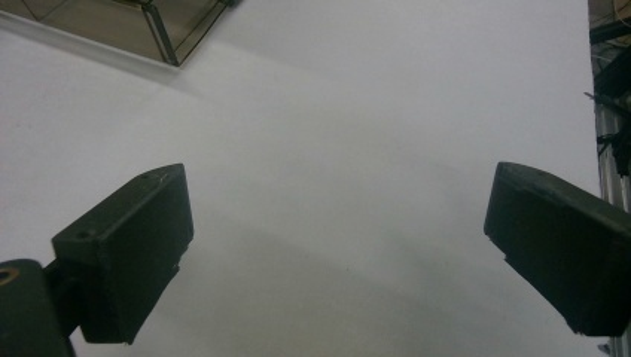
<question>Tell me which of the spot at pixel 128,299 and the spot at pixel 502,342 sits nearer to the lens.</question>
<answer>The spot at pixel 128,299</answer>
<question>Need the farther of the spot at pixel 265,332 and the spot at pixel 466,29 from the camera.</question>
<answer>The spot at pixel 466,29</answer>
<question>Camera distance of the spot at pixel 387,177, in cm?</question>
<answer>About 13.8 centimeters</answer>
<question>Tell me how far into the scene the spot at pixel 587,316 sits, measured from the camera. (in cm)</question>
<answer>About 6.2 centimeters</answer>
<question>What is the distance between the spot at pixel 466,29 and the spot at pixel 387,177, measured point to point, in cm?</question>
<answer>About 12.1 centimeters</answer>
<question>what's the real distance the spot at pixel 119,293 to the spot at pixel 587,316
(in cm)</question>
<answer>About 9.0 centimeters</answer>
